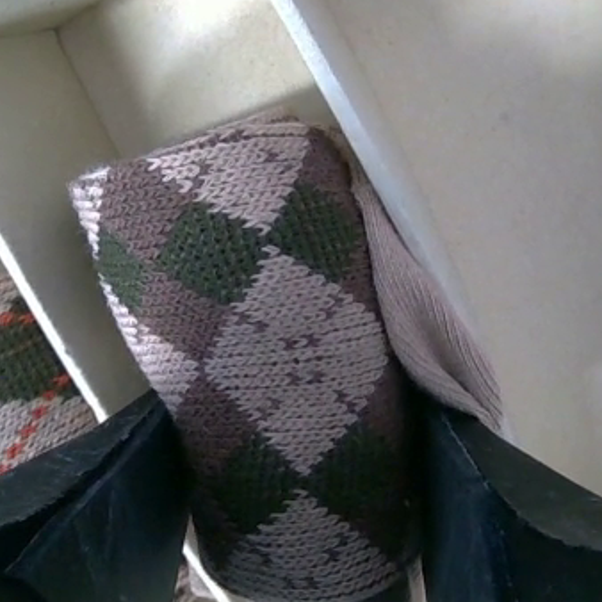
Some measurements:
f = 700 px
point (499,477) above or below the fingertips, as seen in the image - below
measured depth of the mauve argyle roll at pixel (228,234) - 107 millimeters
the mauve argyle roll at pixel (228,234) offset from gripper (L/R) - left: 10 millimeters
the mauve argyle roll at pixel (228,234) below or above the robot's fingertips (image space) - above
